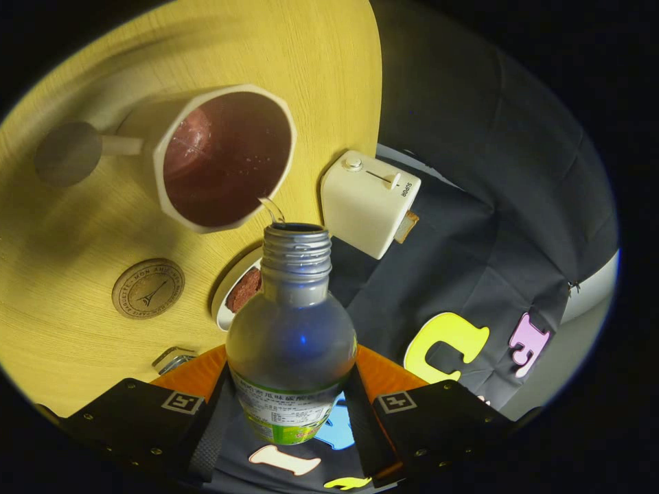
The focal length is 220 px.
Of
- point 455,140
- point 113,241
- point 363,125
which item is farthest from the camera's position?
point 455,140

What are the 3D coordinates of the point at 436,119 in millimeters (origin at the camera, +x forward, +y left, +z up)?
(612, -409, 517)

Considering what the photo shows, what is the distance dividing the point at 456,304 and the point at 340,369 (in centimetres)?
73.6

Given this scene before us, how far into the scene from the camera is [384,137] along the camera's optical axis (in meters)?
0.803

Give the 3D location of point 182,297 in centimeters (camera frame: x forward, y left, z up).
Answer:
(25.5, 20.1, -8.0)

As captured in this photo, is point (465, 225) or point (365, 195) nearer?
point (365, 195)

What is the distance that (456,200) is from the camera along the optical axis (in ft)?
2.677

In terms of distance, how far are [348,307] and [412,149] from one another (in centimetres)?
72.5

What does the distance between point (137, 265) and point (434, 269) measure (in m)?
0.781

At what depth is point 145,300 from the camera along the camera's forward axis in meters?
0.193

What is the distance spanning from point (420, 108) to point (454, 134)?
0.157 meters

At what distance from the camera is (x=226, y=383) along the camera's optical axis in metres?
0.089

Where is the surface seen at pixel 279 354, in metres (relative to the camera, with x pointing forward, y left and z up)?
(0.081, 0.019, -0.051)

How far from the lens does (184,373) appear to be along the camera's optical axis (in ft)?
0.266

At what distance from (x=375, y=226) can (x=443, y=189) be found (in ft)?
2.032

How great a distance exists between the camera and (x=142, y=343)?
0.690 ft

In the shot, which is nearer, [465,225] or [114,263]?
[114,263]

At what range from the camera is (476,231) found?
30.17 inches

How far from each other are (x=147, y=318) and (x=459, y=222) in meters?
0.967

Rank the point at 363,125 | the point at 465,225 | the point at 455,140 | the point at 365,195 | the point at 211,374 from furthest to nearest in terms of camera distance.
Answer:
the point at 465,225 → the point at 455,140 → the point at 363,125 → the point at 365,195 → the point at 211,374

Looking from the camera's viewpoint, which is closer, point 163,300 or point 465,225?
point 163,300

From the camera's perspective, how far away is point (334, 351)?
0.297 feet

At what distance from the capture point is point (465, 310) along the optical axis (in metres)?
0.657
